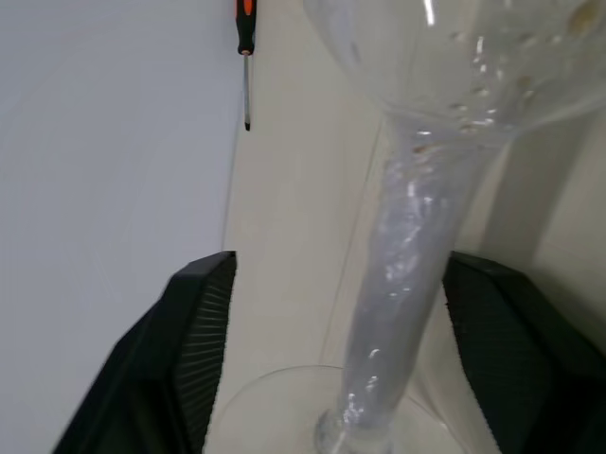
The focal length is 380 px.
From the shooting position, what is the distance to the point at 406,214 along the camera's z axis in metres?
0.08

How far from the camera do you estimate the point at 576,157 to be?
7.2cm

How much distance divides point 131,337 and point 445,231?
0.216 feet

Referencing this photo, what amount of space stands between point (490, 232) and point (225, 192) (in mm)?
411

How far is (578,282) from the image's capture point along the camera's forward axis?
0.265 ft

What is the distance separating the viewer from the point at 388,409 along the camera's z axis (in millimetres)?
102

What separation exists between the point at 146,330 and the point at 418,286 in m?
0.06

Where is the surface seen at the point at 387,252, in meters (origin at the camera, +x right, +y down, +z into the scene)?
(0.021, 0.007, 0.089)

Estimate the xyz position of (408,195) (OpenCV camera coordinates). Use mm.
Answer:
(24, -6, 83)

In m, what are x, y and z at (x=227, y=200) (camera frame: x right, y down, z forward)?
(-0.088, -0.029, 0.466)

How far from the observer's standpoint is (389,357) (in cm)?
9.4

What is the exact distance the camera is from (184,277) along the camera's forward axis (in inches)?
2.92

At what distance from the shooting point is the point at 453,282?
7.9cm

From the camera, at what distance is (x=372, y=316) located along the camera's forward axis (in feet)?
0.30

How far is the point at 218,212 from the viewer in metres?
0.48

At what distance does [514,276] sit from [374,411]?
55mm
